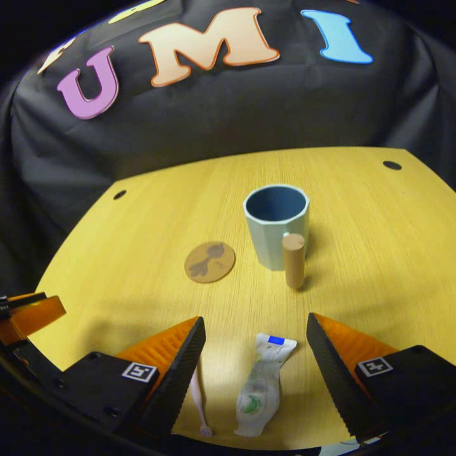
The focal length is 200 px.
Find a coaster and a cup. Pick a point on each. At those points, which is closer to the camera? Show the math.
Coaster: pixel (209, 261), depth ≈ 30.2 cm
Cup: pixel (276, 222), depth ≈ 20.4 cm
Depths: 20.4 < 30.2
Answer: cup
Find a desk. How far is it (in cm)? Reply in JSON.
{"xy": [386, 266], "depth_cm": 23.8}
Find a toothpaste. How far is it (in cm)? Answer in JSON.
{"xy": [261, 387], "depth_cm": 15.4}
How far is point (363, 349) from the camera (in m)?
0.085
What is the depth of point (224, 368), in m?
0.181
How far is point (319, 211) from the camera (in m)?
0.351
